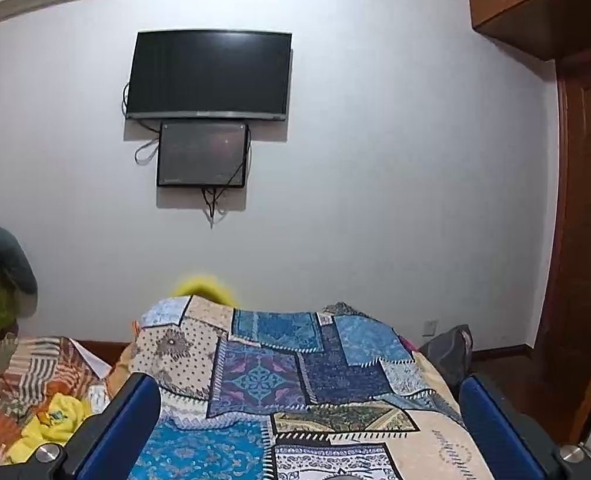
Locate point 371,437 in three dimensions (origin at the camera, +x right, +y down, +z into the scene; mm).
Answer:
(117, 305, 491)

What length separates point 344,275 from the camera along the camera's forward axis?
1.77 metres

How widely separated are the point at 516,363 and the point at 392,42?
80.82 inches

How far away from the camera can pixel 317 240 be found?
1722 millimetres

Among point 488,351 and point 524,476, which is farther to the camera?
point 488,351

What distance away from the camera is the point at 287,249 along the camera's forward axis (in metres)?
1.71

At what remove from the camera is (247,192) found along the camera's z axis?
5.380 feet

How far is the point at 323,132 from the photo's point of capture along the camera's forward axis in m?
1.66

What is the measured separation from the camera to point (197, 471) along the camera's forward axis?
389mm

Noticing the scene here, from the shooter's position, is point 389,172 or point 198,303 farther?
point 389,172

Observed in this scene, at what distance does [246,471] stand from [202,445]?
9.0 cm

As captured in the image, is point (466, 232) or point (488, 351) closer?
point (466, 232)

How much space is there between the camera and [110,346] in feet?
3.25

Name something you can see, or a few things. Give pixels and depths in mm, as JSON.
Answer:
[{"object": "patchwork bedspread", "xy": [216, 460], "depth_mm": 429}, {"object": "dark television", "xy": [208, 75], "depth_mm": 1467}, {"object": "smaller screen", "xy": [202, 155], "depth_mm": 1508}]

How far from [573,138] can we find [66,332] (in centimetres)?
308.2

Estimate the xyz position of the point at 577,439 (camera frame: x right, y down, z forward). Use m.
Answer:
(1.097, 0.746, 0.921)

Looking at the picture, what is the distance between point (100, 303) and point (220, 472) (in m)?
1.44

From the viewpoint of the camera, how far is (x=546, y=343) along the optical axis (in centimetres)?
183.8
